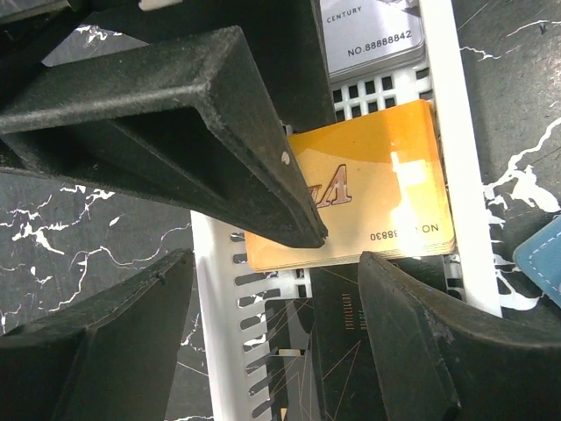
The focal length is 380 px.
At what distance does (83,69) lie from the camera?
0.079 meters

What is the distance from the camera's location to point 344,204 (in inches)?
6.04

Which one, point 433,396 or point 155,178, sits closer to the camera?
point 433,396

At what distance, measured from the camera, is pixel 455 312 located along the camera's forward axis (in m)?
0.085

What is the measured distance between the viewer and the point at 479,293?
0.112 meters

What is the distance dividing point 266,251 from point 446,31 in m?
0.108

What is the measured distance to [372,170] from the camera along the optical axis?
0.487 ft

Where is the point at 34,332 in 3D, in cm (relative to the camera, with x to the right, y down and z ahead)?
(-4.6, 2.3, 7.0)

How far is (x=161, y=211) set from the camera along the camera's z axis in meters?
0.224

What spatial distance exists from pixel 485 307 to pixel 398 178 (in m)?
0.055

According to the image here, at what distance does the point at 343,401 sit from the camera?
15.7 cm

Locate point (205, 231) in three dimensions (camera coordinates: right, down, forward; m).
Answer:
(-0.031, 0.009, 0.158)

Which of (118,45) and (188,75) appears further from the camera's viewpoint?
(118,45)

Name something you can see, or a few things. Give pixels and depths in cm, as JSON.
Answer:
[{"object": "black card", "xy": [353, 350], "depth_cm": 15.5}, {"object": "orange card", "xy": [372, 189], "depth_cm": 14.9}, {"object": "pale card", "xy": [372, 35], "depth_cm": 15.0}]

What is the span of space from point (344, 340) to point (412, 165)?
0.250 ft

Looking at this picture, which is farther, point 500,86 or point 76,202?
point 76,202

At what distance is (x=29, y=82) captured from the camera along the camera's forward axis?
0.274 feet

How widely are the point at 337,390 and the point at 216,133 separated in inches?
5.19
